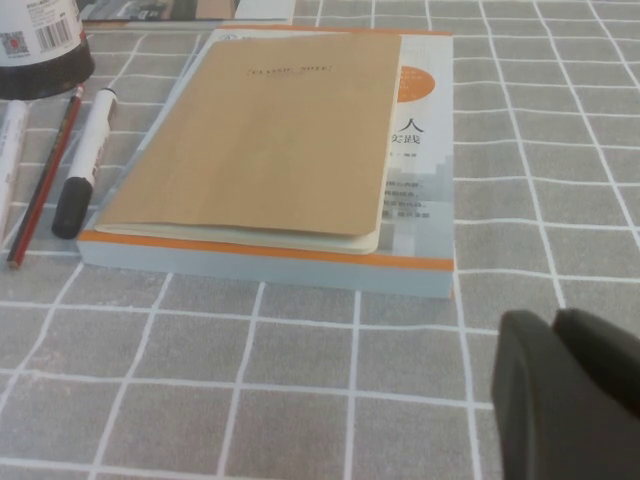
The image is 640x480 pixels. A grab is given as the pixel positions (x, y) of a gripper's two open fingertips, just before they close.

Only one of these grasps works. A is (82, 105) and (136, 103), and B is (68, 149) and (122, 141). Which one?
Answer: B

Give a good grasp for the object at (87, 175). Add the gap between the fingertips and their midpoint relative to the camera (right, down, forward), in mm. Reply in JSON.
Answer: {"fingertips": [[61, 161], [121, 158]], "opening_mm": 36, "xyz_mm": [-136, -53, 374]}

